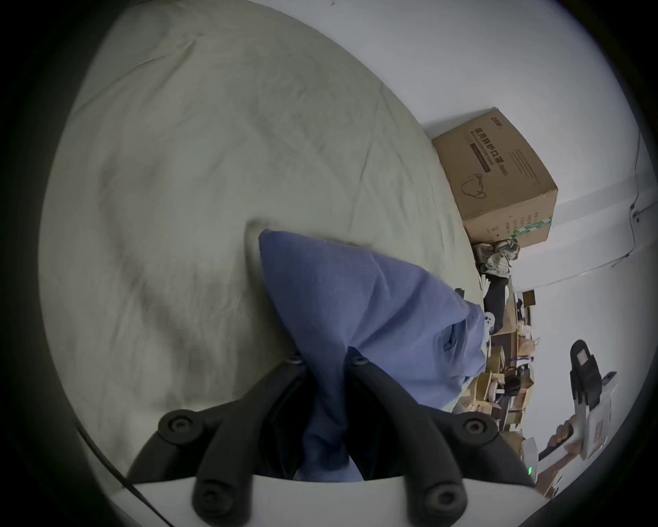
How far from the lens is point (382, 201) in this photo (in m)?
0.23

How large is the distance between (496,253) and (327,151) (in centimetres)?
95.9

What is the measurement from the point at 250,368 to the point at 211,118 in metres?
0.18

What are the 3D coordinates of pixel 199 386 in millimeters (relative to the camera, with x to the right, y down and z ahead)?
(-68, 64, 73)

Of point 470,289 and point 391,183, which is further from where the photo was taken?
point 470,289

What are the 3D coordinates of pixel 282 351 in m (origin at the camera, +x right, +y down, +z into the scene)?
(-0.029, 0.054, 0.110)

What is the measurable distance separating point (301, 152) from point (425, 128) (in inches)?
44.25

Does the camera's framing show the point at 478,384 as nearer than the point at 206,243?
No

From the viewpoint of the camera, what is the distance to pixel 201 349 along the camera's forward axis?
81 mm

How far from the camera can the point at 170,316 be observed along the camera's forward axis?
0.243 ft

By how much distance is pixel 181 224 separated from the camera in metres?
0.09

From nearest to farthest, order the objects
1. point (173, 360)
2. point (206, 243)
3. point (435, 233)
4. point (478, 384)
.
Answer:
1. point (173, 360)
2. point (206, 243)
3. point (435, 233)
4. point (478, 384)

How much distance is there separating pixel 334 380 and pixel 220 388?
6.2 centimetres

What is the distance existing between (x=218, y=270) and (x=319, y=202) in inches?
3.91

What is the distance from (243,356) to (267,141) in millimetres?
160

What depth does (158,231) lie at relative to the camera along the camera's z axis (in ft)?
0.25

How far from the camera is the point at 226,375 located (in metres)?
0.09

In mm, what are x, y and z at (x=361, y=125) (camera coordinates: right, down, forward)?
(53, -227, 264)

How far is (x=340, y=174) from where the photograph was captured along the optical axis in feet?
0.62

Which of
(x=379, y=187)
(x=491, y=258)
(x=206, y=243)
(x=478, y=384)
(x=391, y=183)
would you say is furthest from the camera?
(x=478, y=384)

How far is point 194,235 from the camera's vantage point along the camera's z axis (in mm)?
91

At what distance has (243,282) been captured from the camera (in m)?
0.11
